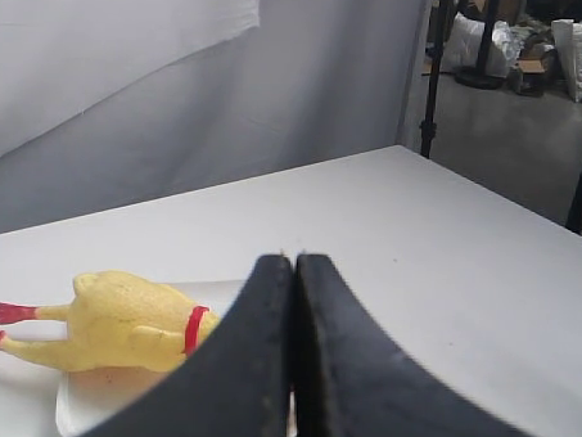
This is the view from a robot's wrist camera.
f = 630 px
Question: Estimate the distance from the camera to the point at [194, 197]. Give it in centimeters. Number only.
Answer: 95.1

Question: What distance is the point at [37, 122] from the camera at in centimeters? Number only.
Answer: 99.8

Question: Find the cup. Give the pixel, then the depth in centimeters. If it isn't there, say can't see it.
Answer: can't see it

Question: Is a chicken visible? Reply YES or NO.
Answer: YES

